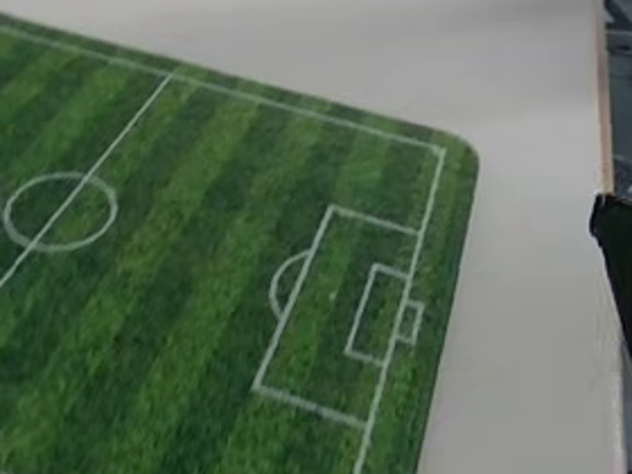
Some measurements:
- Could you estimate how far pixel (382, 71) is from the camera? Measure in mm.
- Approximately 361 mm.
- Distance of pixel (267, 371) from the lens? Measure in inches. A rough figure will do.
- Approximately 9 in.
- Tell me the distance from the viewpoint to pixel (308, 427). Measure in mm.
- Approximately 218 mm.
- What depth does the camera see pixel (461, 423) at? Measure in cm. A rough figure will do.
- Approximately 23 cm.
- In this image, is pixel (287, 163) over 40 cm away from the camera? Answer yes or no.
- No.
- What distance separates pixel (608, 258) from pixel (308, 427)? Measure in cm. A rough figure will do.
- Approximately 13 cm.
